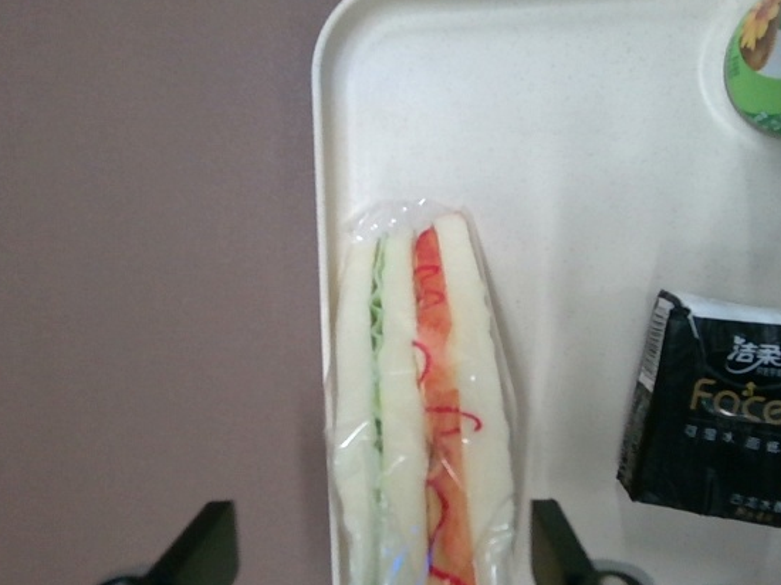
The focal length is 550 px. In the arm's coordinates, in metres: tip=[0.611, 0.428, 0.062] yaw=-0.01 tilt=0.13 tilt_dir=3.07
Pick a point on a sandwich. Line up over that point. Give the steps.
Sandwich: at (425, 435)
Going straight down, the gripper lands at: (387, 509)
Offset right in the image ≈ 0.010 m
Offset up in the image ≈ 0.021 m
Image right, in the arm's axes = (cos(yaw), sin(yaw)) = (cos(-0.01), sin(-0.01)) = (1.000, -0.010)
Image up, in the arm's axes = (-sin(yaw), cos(yaw)) = (0.010, 1.000)
Move = offset right * image right + offset up * image up = 0.010 * (1.000, -0.010) + 0.021 * (0.010, 1.000) = (0.010, 0.021) m
Goal = tip + move = (0.611, 0.428) + (0.010, 0.021) = (0.621, 0.449) m
Length of the move = sqrt(0.010^2 + 0.021^2) = 0.023 m
Lined up already (within 0.02 m)? 0.023 >= 0.02, so no
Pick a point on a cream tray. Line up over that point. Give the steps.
Cream tray: at (558, 151)
Going straight down, the gripper lands at: (387, 509)
Offset right in the image ≈ 0.053 m
Offset up in the image ≈ 0.110 m
Image right, in the arm's axes = (cos(yaw), sin(yaw)) = (cos(-0.01), sin(-0.01)) = (1.000, -0.010)
Image up, in the arm's axes = (-sin(yaw), cos(yaw)) = (0.010, 1.000)
Move = offset right * image right + offset up * image up = 0.053 * (1.000, -0.010) + 0.110 * (0.010, 1.000) = (0.054, 0.109) m
Goal = tip + move = (0.611, 0.428) + (0.054, 0.109) = (0.665, 0.537) m
Length of the move = sqrt(0.054^2 + 0.109^2) = 0.122 m
Lined up already (within 0.02 m)? 0.122 >= 0.02, so no
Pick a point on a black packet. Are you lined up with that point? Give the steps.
Black packet: at (720, 405)
Going straight down, the gripper lands at: (387, 509)
Offset right in the image ≈ 0.104 m
Offset up in the image ≈ 0.021 m
Image right, in the arm's axes = (cos(yaw), sin(yaw)) = (cos(-0.01), sin(-0.01)) = (1.000, -0.010)
Image up, in the arm's axes = (-sin(yaw), cos(yaw)) = (0.010, 1.000)
Move = offset right * image right + offset up * image up = 0.104 * (1.000, -0.010) + 0.021 * (0.010, 1.000) = (0.104, 0.020) m
Goal = tip + move = (0.611, 0.428) + (0.104, 0.020) = (0.715, 0.448) m
Length of the move = sqrt(0.104^2 + 0.020^2) = 0.106 m
Lined up (within 0.02 m)? 0.106 >= 0.02, so no
